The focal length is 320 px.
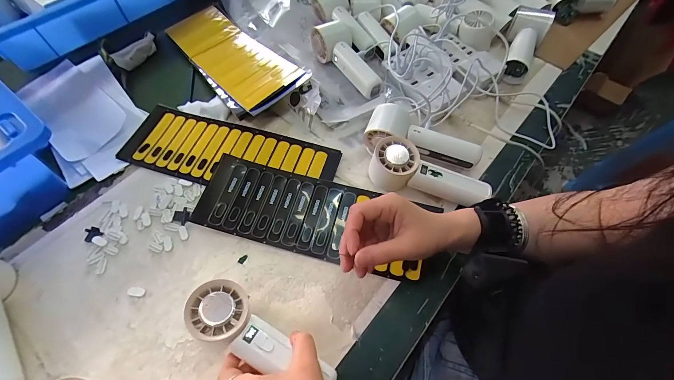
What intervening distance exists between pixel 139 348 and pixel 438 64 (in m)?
0.561

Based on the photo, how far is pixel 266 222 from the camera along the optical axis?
0.409 meters

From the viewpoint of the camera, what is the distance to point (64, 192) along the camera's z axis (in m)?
0.445

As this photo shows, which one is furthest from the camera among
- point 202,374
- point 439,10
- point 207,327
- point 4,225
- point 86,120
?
point 439,10

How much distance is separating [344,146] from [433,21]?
33.4cm

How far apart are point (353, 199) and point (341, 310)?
142 mm

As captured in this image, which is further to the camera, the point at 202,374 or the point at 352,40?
the point at 352,40

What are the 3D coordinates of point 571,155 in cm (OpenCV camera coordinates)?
(120.4, -17.9, 162.1)

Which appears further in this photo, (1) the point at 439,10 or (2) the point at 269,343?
(1) the point at 439,10

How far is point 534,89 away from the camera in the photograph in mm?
610

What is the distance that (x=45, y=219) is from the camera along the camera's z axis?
0.429 m

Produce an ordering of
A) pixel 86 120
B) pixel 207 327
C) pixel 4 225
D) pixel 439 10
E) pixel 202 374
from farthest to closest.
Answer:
pixel 439 10 > pixel 86 120 > pixel 4 225 > pixel 202 374 > pixel 207 327

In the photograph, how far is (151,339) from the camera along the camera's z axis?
344mm

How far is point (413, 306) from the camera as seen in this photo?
36.0 cm

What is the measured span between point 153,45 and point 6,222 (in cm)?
39.6

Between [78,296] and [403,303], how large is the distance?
0.377 meters

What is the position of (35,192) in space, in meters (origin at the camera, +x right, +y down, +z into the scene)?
(-0.399, 0.003, 0.418)

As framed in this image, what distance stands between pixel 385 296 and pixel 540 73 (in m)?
0.542

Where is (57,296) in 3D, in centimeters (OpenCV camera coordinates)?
(-32.6, 12.4, 37.0)

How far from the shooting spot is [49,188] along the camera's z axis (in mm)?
430

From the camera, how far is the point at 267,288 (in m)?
0.369

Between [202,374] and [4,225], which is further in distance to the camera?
[4,225]

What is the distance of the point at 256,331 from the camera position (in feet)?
0.993
